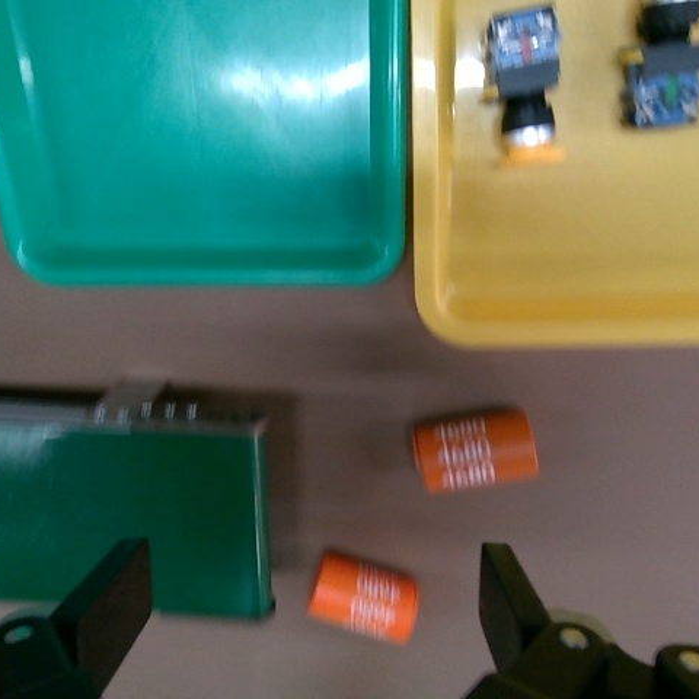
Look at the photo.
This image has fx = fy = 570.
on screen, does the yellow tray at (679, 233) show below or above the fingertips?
Above.
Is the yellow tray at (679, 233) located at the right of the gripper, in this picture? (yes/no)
Yes.
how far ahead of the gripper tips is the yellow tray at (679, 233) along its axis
19.9 centimetres.
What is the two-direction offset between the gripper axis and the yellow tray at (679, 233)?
Right by 21.5 centimetres, up by 11.1 centimetres.
